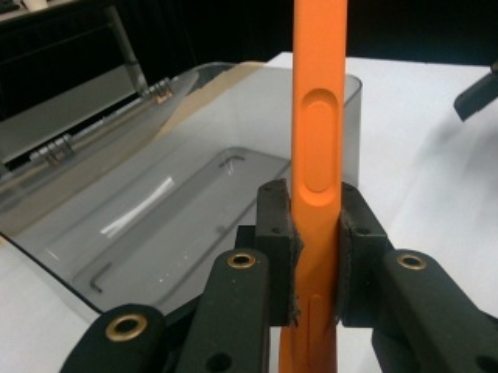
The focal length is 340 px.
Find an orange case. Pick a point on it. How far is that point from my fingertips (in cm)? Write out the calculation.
Where the fingertips would meet: pixel (304, 209), depth ~ 11.4 cm
Orange case: pixel (318, 156), depth ~ 8.4 cm
Forward = object depth - fingertip depth = 8.4 - 11.4 = -3.0 cm
Right of the fingertips ~ 0.1 cm
Down from the fingertips ~ -1.5 cm
Straight-line distance = sqrt(forward**2 + right**2 + down**2) = sqrt((-3.0)**2 + 0.1**2 + (-1.5)**2) = 3.4 cm
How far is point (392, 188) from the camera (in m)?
0.304
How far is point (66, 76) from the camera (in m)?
1.567
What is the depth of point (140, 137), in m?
0.312
